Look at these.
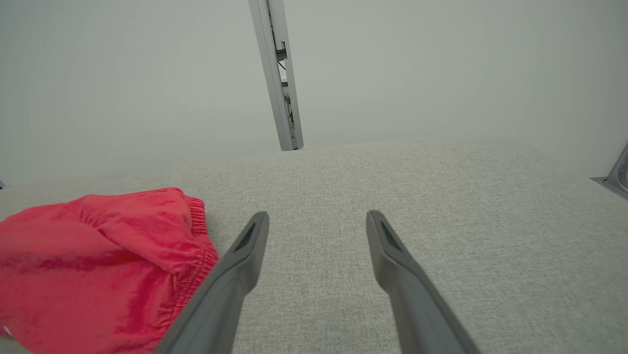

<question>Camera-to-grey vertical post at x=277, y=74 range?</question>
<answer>60.2 cm</answer>
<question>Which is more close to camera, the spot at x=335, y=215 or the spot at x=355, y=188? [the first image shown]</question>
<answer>The spot at x=335, y=215</answer>
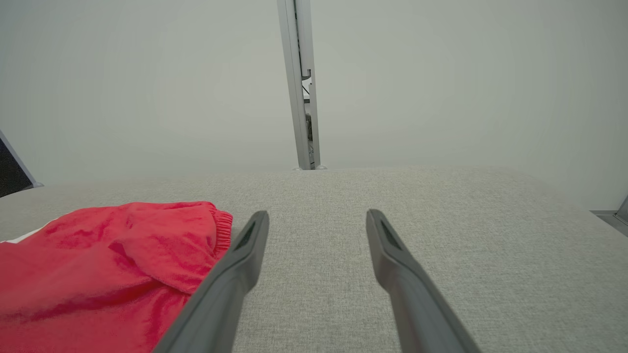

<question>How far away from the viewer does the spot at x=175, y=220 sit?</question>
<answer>20.3 cm</answer>
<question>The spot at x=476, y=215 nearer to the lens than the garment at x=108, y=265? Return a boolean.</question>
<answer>False</answer>
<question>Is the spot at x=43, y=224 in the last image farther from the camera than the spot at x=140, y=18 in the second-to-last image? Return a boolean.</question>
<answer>False</answer>
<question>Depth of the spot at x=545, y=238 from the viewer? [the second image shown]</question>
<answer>24.6 cm</answer>
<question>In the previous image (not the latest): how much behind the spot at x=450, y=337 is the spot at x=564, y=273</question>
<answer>10.7 cm</answer>
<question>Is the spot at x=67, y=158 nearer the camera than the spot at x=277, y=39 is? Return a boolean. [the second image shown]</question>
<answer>False</answer>
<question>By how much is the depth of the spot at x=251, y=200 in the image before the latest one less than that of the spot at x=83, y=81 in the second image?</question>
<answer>38.4 cm</answer>
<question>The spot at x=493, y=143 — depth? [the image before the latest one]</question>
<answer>35.7 cm</answer>
